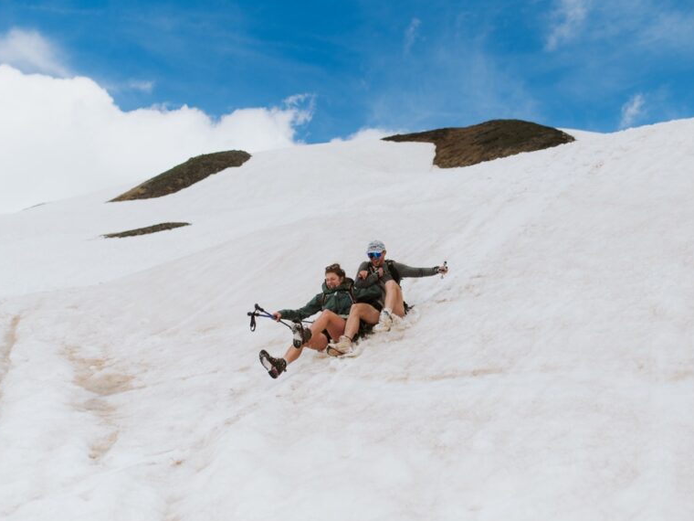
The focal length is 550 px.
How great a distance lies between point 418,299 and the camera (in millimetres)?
9092

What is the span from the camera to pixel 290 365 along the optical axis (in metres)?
7.94

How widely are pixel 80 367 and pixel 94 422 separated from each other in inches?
126

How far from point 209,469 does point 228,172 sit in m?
43.0

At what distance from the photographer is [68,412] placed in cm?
730

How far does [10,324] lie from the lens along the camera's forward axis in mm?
12651

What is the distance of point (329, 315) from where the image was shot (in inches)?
302

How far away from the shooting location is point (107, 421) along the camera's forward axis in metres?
7.22

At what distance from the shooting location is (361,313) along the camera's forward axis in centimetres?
780

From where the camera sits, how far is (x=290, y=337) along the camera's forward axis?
9765 mm

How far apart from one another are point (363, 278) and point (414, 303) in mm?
1141

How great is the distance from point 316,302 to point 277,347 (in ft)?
5.52

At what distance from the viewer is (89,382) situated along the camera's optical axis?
9138mm

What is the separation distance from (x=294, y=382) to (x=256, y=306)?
3.93ft

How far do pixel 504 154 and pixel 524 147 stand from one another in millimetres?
1828

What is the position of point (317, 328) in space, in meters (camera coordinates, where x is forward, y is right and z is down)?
(7.65, -0.42, 0.96)

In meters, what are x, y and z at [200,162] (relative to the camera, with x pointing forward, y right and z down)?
(49.92, -13.24, -8.84)

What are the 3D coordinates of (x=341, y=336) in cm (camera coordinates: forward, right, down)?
(765, -8, 107)
